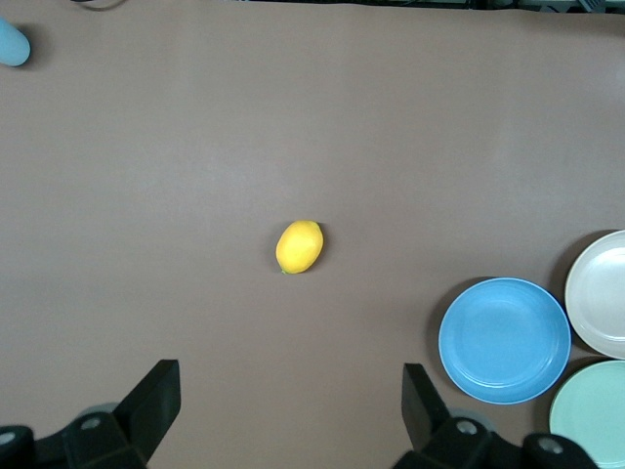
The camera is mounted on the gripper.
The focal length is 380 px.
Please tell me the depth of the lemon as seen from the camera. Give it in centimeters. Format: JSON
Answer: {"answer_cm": 54.5}
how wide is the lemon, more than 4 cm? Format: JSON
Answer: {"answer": true}
